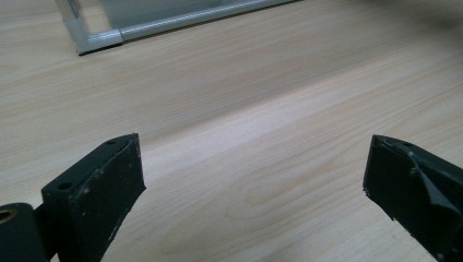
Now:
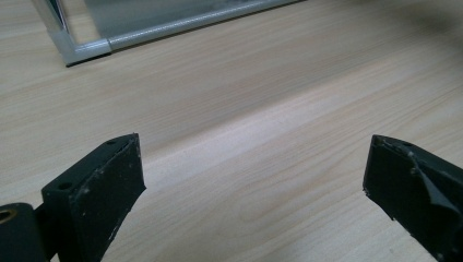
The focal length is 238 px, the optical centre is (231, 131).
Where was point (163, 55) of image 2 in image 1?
[172, 46]
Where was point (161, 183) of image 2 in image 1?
[170, 167]
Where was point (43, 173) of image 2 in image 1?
[56, 154]
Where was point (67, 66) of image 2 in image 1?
[79, 54]
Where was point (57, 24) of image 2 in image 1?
[72, 13]
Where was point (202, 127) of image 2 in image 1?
[211, 115]
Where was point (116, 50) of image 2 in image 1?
[127, 41]
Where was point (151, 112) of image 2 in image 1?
[161, 100]
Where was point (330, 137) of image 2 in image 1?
[335, 127]
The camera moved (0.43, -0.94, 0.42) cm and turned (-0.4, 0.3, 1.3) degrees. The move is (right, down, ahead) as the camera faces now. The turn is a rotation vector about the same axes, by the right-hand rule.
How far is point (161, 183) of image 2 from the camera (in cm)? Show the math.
Same point in image 1: (170, 167)
Lens distortion: small
With the camera's turn undone = (170, 167) rotated by (0.4, -0.3, -1.3) degrees = (170, 167)
Parallax in y = 167 - 183 = -16 px
Pixels from centre = 167 - 131 = 36 px
Depth = (focal length * move down - pixels from centre * move ahead) / parallax = (238 * (-0.94) - 36 * 0.42) / (-16) = (-223.72 - 15.12) / (-16) = -238.84 / (-16) = 14.9 cm
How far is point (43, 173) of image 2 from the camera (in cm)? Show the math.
Same point in image 1: (56, 154)
Lens distortion: small
With the camera's turn undone = (56, 154) rotated by (0.4, -0.3, -1.3) degrees = (55, 156)
Parallax in y = 156 - 173 = -17 px
Pixels from centre = 156 - 131 = 25 px
Depth = (focal length * move down - pixels from centre * move ahead) / parallax = (238 * (-0.94) - 25 * 0.42) / (-17) = (-223.72 - 10.5) / (-17) = -234.22 / (-17) = 13.8 cm
